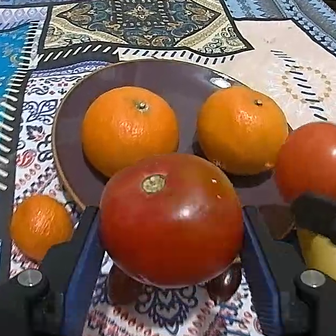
Question: How wide is the red tomato at (171, 219) where the fingers would close on it, in meters?
Answer: ~0.048 metres

Question: How far away from the viewer does the small orange at (40, 226) sit, in meters?
Answer: ~0.163 metres

Question: I'd like to know the distance between the small orange at (40, 226) and the dark brown plate at (172, 83). Answer in meters.
Answer: ~0.175 metres

